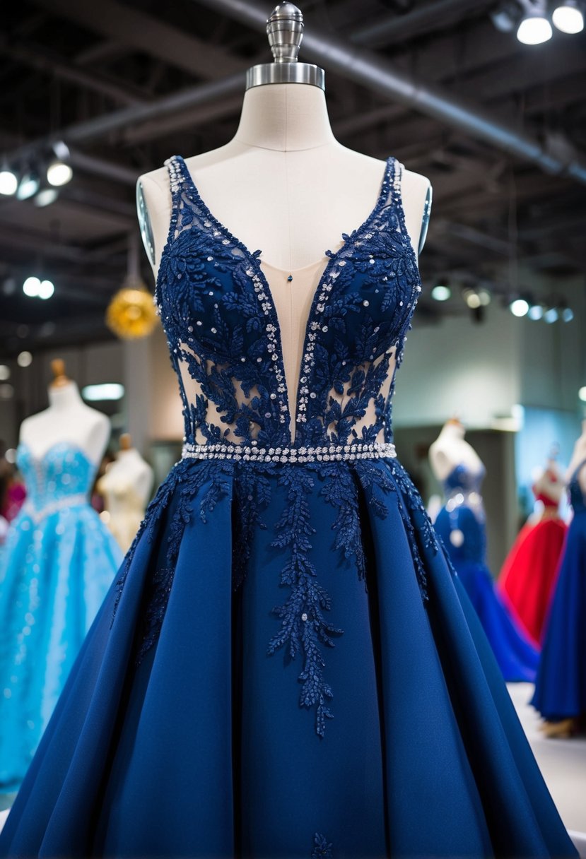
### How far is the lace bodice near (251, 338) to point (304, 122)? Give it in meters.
roughly 0.33 metres

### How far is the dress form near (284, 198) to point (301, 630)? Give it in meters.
roughly 0.55 metres

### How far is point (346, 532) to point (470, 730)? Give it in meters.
roughly 0.26 metres

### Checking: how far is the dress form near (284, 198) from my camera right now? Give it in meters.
roughly 1.76 metres

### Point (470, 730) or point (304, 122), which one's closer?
point (470, 730)

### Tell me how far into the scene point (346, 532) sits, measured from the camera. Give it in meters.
roughly 1.61 metres

